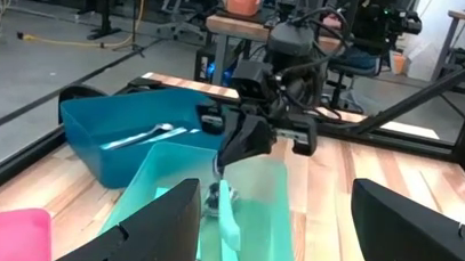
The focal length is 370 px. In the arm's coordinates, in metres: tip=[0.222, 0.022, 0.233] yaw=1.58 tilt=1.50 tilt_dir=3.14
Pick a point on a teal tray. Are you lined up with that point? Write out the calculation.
Teal tray: pixel (176, 162)
Going straight down, the gripper lands: below the image
Offset right in the image ≈ -0.071 m
Offset up in the image ≈ 0.363 m
Image right, in the arm's axes = (cos(yaw), sin(yaw)) = (cos(1.58), sin(1.58)) = (-0.009, 1.000)
Image up, in the arm's axes = (-sin(yaw), cos(yaw)) = (-1.000, -0.009)
Move = offset right · image right + offset up · image up = -0.071 · (-0.009, 1.000) + 0.363 · (-1.000, -0.009) = (-0.362, -0.074) m
Goal = tip + move = (0.222, 0.022) + (-0.362, -0.074) = (-0.140, -0.052) m
Distance to move = √((-0.362)² + (-0.074)²) = 0.369 m
Lined up (within 0.02 m)? 0.369 ≥ 0.02, so no
